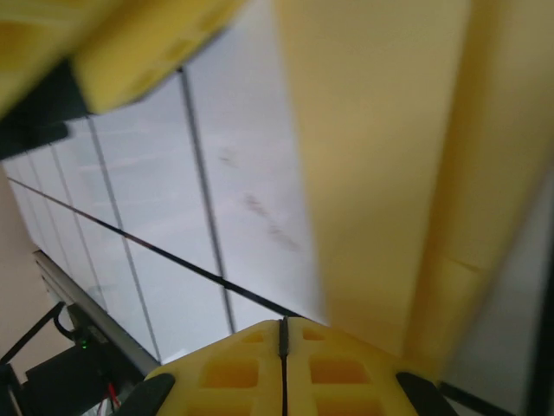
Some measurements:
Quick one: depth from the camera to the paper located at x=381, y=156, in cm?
7.1 centimeters.
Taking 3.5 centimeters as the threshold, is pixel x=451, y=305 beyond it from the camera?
Yes.
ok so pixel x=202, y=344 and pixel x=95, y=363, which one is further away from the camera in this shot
Pixel x=95, y=363.
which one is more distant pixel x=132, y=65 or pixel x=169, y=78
Pixel x=169, y=78.
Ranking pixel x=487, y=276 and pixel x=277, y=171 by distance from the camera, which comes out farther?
Pixel x=277, y=171.
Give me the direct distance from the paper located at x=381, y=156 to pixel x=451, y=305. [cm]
3.4 centimeters.
